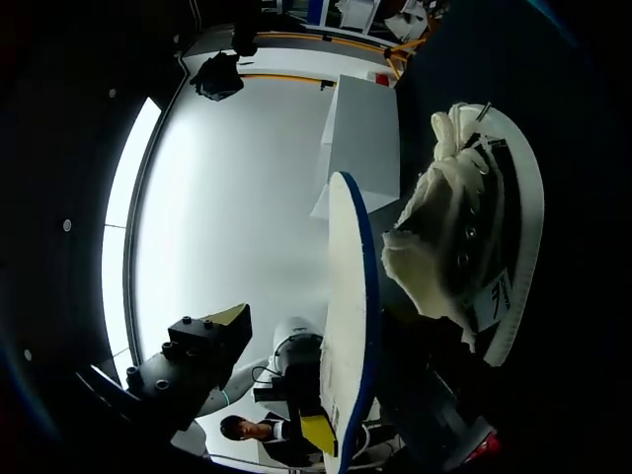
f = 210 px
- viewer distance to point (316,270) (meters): 1.59
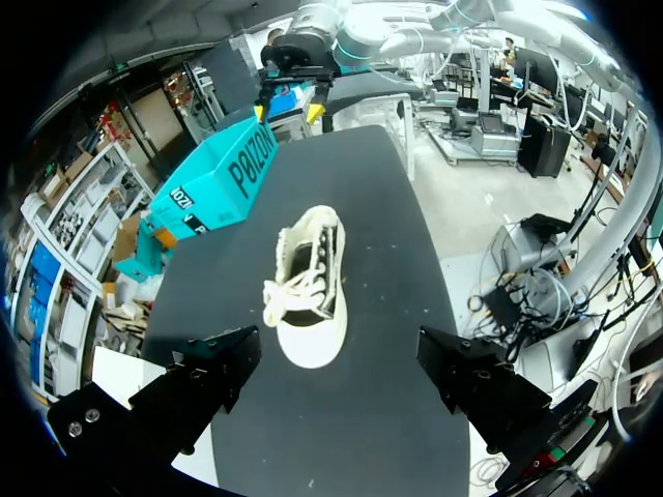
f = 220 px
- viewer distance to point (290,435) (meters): 0.22
